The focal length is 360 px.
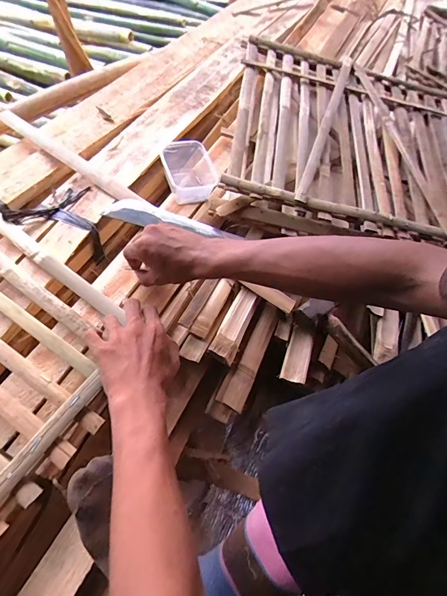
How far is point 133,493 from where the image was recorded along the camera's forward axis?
288 millimetres

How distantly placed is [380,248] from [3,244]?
491mm

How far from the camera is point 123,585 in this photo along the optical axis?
0.234m

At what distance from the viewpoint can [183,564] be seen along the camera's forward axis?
255 mm

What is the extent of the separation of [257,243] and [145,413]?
0.221m

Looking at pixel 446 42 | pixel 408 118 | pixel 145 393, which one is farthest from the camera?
pixel 446 42

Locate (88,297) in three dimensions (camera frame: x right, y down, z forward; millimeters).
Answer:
(-183, 0, 485)

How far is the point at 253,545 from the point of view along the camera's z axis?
32.3cm

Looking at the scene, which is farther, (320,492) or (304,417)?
(304,417)

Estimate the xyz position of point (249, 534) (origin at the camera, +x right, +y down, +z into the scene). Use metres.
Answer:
(0.024, 0.217, 0.328)

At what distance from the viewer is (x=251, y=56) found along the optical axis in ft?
2.572

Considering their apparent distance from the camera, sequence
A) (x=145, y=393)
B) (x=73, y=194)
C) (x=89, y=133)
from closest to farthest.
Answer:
(x=145, y=393), (x=73, y=194), (x=89, y=133)

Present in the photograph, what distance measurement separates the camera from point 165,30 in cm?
217.7

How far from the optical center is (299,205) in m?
0.582

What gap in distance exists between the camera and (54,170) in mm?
596

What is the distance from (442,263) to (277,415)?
20.7 centimetres

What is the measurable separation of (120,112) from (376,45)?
76.9cm

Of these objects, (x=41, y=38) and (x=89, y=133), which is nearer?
(x=89, y=133)

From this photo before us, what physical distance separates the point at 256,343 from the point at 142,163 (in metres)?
0.377

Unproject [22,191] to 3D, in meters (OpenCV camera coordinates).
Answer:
(-0.313, -0.166, 0.558)

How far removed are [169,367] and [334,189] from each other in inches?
17.54

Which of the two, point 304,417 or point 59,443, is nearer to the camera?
point 304,417

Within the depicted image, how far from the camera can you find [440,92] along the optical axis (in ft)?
2.849
